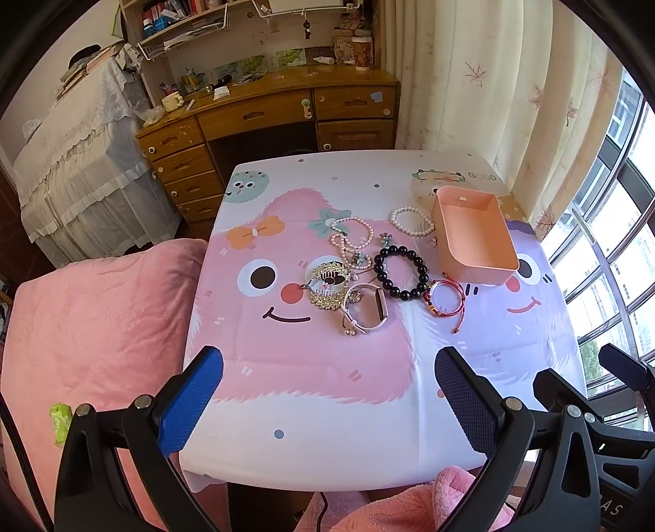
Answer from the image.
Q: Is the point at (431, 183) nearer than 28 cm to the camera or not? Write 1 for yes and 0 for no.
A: 0
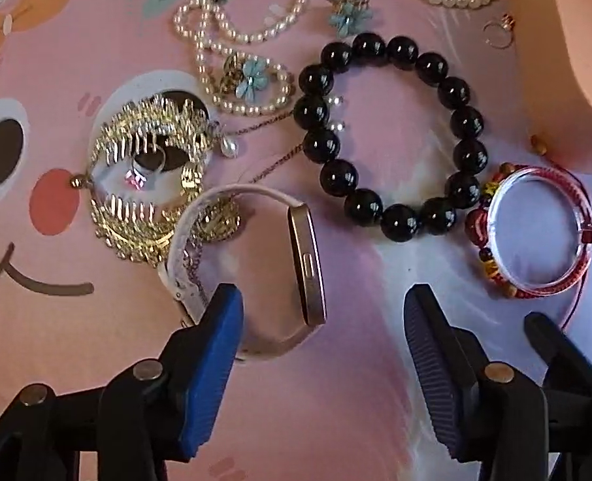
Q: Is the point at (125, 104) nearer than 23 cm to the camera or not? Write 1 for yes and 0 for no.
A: 1
